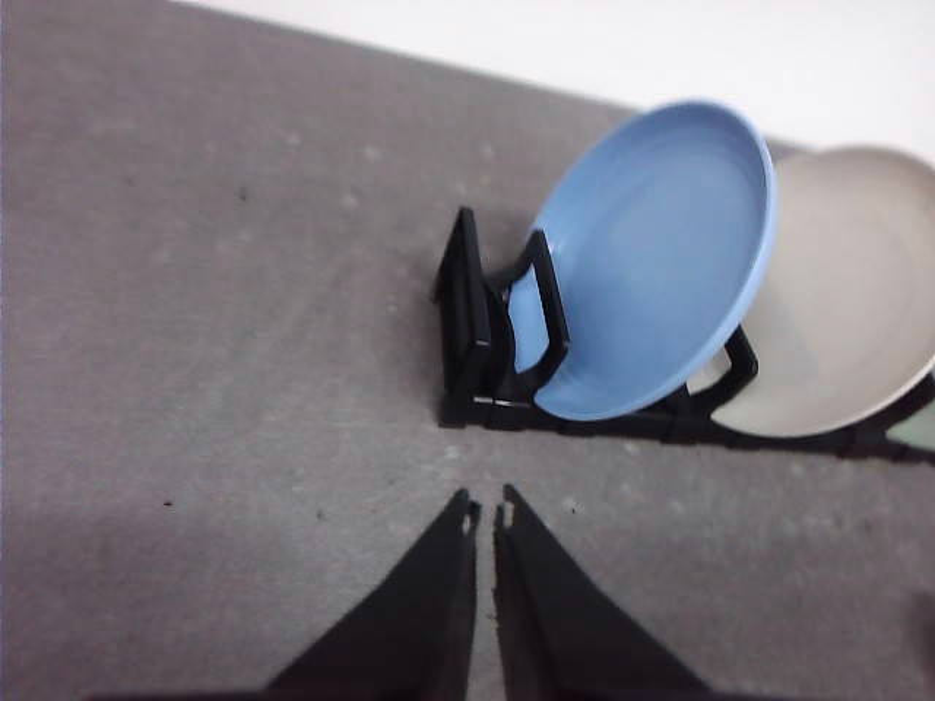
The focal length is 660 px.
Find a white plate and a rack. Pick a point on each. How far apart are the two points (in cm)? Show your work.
White plate: at (839, 324), depth ≈ 42.7 cm
Rack: at (488, 395), depth ≈ 40.8 cm
Difference across the image ≈ 22.9 cm
Depth difference = 42.7 − 40.8 = 1.9 cm
Total distance = √(difference across the image² + depth difference²) = √(22.9² + 1.9²) = 23.0 cm
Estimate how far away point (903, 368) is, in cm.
37.7
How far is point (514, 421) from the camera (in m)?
0.416
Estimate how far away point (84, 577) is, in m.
0.299
